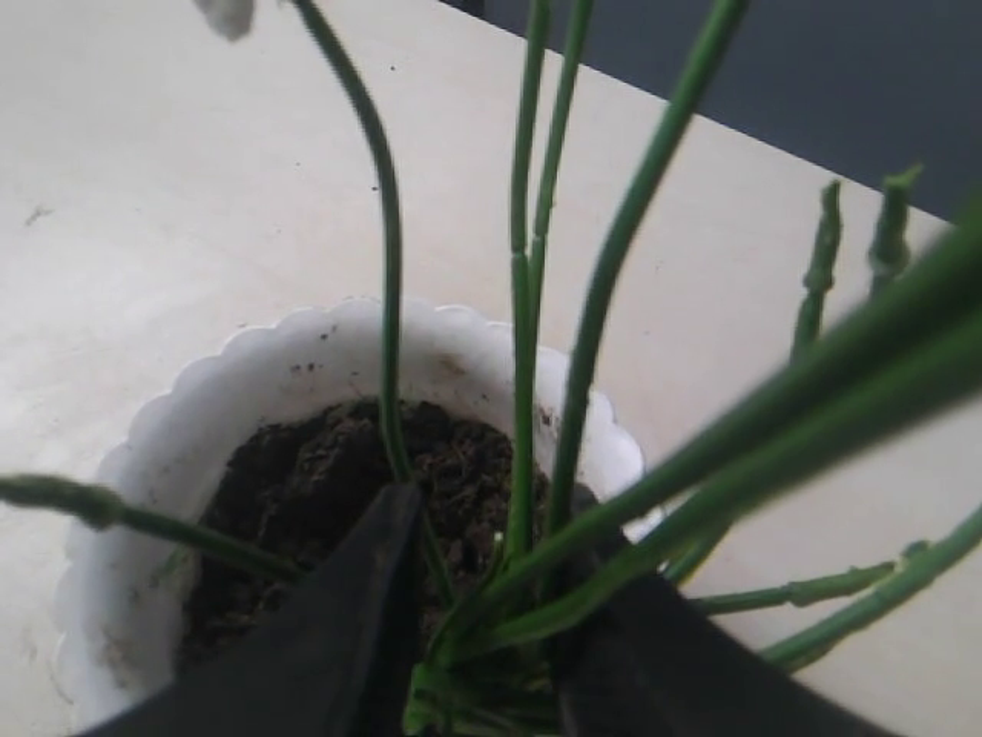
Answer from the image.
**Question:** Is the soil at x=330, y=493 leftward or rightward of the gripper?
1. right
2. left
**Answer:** 2.

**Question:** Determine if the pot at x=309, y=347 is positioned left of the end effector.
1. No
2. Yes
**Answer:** 2.

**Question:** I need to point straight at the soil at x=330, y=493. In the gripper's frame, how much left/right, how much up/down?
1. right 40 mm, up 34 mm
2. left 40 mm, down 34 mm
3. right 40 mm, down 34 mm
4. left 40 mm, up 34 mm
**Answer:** 2.

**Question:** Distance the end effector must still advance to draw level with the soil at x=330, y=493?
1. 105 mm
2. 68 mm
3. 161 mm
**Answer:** 2.

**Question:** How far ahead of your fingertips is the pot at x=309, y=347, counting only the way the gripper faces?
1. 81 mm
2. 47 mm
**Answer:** 1.

